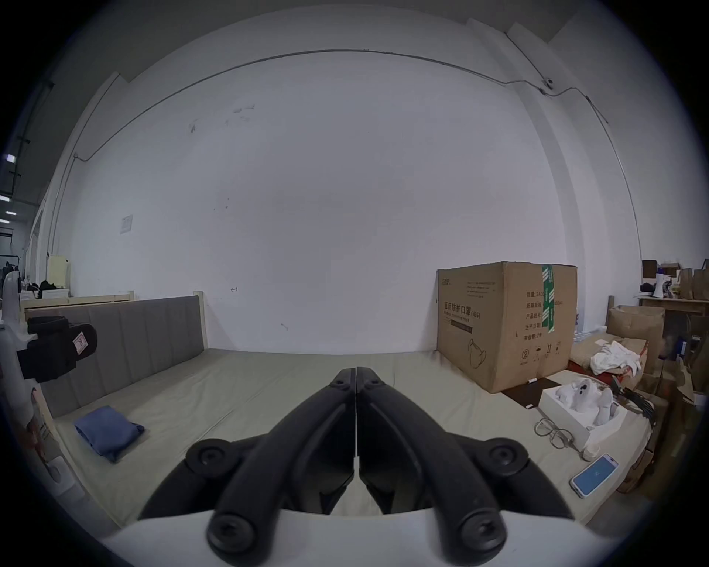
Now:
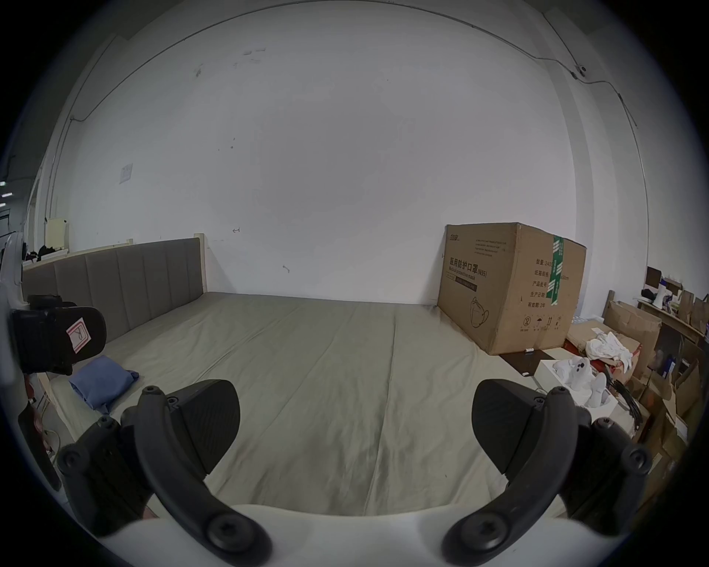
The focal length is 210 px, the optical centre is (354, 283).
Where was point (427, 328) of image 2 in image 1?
[427, 375]
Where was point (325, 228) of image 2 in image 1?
[320, 285]
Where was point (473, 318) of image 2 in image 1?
[472, 359]
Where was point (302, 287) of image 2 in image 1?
[302, 343]
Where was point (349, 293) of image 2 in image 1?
[348, 346]
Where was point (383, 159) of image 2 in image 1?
[370, 212]
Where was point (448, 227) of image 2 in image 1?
[439, 272]
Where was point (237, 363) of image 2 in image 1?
[241, 421]
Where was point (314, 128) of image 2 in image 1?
[303, 186]
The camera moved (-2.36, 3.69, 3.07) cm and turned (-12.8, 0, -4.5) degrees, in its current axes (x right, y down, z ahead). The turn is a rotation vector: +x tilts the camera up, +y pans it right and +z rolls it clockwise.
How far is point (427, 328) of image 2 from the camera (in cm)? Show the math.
Match in image 1: (427, 375)
Lens distortion: too large to triangulate
Depth by eye: about 88.5 cm
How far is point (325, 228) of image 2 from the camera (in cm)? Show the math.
Match in image 1: (320, 285)
Lens distortion: small
Corrected for the turn = (320, 285) rotated by (12.8, 0, 4.5) degrees = (321, 235)
Shift in y = 235 - 228 = 7 px, too small to triangulate
Depth by eye: about 113.2 cm
